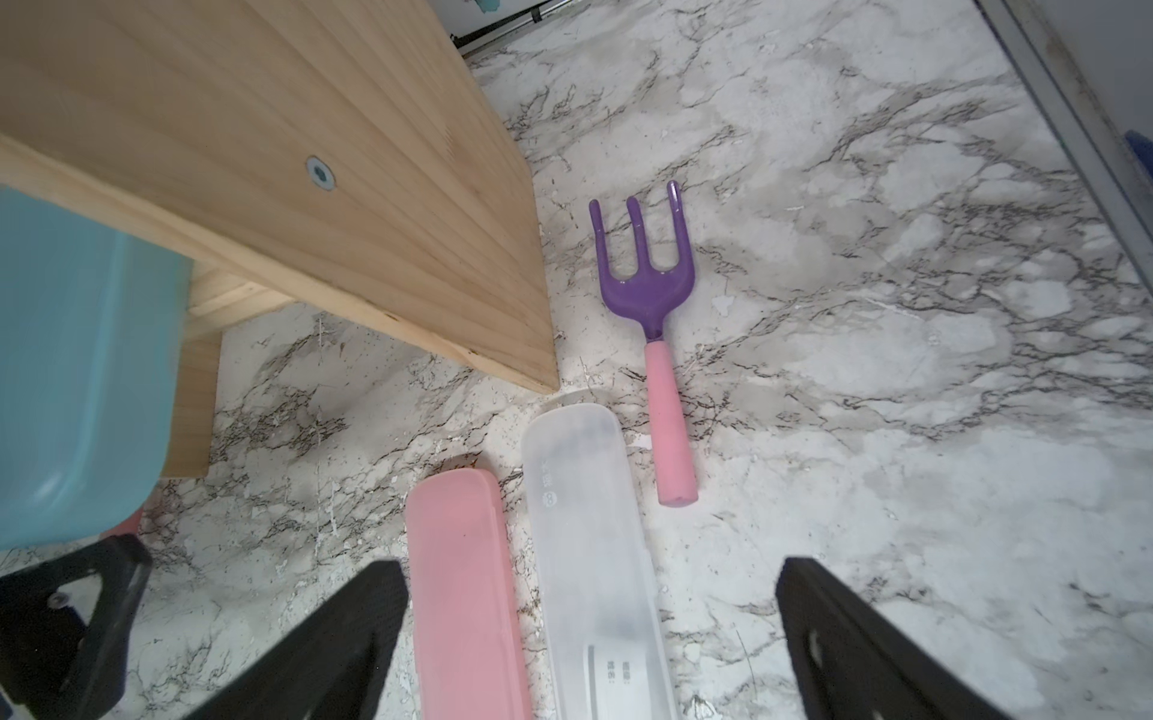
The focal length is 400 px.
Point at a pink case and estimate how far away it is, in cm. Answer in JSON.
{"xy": [465, 591], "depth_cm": 28.6}
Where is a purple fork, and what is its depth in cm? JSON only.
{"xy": [648, 292], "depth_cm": 30.0}
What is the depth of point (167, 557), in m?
0.401
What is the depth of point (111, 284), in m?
0.112
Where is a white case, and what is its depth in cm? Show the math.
Position in the image: (592, 562)
Opposite edges: (537, 577), (651, 557)
Apparent span = sqrt((651 - 537)**2 + (577 - 557)**2) = 116 px
Real span ~ 7.8 cm
Depth = focal length * real span / apparent span = 400 * 7.8 / 116 = 26.9 cm
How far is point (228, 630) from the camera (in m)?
0.360
